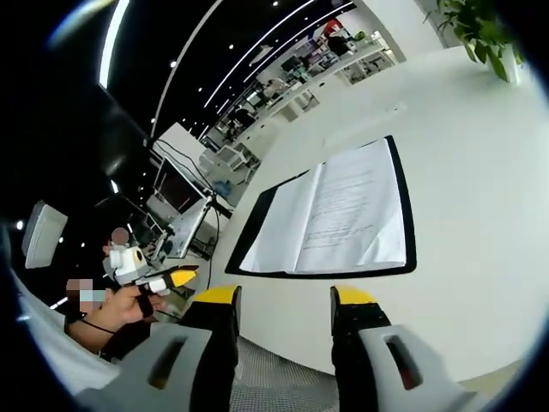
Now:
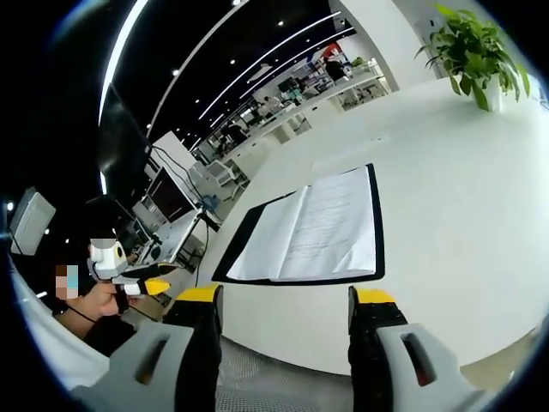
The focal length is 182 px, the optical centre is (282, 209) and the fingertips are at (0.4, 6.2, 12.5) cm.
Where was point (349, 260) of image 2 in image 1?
[376, 250]
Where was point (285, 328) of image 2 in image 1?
[304, 327]
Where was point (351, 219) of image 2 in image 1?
[374, 200]
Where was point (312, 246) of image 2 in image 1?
[332, 233]
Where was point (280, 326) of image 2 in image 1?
[298, 325]
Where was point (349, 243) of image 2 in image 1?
[374, 229]
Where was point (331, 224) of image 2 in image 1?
[352, 206]
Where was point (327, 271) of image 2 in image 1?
[350, 263]
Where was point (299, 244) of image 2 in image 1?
[317, 231]
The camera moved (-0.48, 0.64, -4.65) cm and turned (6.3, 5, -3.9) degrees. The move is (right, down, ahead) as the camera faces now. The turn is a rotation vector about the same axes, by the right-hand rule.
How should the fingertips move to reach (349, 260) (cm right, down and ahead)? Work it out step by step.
Same point in image 1: (376, 250)
Lens distortion: too large to triangulate
Estimated depth: about 26.8 cm
Right of the camera: about 10.8 cm
Down from the camera: about 8.0 cm
From the fingertips = (right, down, depth) - fingertips = (10.8, 8.0, 26.8) - (0.4, 6.2, 12.5) = (10.4, 1.8, 14.3) cm
Would closing now pinch that exact spot? no
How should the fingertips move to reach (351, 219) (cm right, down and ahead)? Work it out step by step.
Same point in image 1: (374, 200)
Lens distortion: small
With the camera's turn undone = (374, 200) rotated by (-6.3, -5, 3.9) degrees = (355, 226)
Parallax in y = 226 - 219 = 7 px, too small to triangulate
Estimated depth: about 33.4 cm
Right of the camera: about 13.4 cm
Down from the camera: about 1.8 cm
From the fingertips = (right, down, depth) - fingertips = (13.4, 1.8, 33.4) - (0.4, 6.2, 12.5) = (13.0, -4.4, 20.9) cm
Would closing now pinch that exact spot? no
